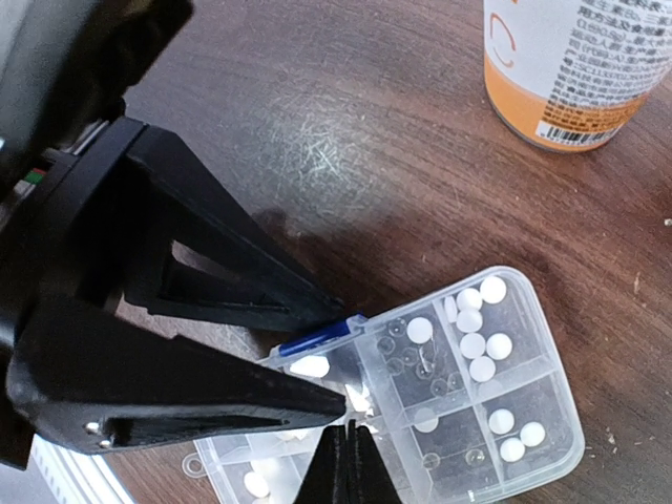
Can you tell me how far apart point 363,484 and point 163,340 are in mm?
50

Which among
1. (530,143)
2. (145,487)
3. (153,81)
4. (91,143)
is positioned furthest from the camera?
(153,81)

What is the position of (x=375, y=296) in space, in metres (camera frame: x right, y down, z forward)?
(0.011, 0.016, 0.119)

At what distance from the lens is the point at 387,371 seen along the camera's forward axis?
0.110 metres

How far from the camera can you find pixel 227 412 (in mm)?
70

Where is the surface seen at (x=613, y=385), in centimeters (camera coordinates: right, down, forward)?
(8.9, 4.4, 8.7)

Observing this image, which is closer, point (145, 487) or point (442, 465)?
point (442, 465)

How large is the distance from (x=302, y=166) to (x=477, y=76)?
74 mm

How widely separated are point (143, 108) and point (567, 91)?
208mm

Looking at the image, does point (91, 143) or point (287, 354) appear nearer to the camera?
point (91, 143)

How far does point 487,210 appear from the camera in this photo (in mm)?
109

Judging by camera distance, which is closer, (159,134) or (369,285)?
(159,134)

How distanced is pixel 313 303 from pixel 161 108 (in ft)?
0.481

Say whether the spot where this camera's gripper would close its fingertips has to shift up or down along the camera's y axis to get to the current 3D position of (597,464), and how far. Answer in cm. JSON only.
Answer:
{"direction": "down", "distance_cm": 1.9}

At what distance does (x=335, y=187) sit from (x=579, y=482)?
0.458 ft

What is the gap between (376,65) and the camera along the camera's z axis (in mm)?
128

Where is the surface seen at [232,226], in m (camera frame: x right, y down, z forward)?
(-0.028, -0.006, 0.090)

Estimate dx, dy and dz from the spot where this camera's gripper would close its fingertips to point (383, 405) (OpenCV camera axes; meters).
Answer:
(0.012, -0.004, 0.016)

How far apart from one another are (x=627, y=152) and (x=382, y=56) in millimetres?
99

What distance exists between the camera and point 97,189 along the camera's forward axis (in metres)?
0.067

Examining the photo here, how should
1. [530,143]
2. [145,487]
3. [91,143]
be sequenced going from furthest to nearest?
[145,487] → [530,143] → [91,143]

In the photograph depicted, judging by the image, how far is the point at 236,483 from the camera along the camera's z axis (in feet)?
0.418

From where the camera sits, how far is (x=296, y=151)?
135mm

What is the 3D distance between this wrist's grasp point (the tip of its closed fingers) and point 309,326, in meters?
0.039

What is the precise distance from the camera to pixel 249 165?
0.143 meters

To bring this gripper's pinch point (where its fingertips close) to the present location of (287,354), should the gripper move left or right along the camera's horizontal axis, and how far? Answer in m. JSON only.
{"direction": "left", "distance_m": 0.018}

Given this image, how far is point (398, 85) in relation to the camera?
123mm
